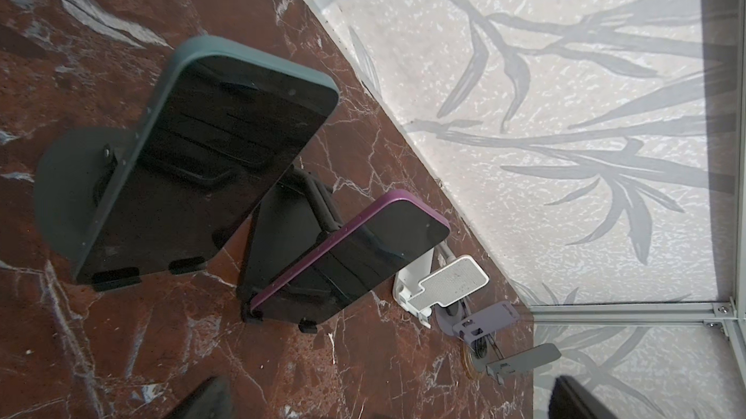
Query: A stop to keep the teal-cased phone @ [208, 164] from being shoved away by the gripper should go on which side of the teal-cased phone @ [208, 164], left or right, in the camera's view?
Result: left
Query: Which of the image's two halves, right or left, should you print if you want the part of the round stand @ [62, 191] in the print?
Result: left
Query: Between the teal-cased phone @ [208, 164] and the image centre, which has the larger pixel x-coordinate, the object or the centre?
Result: the centre
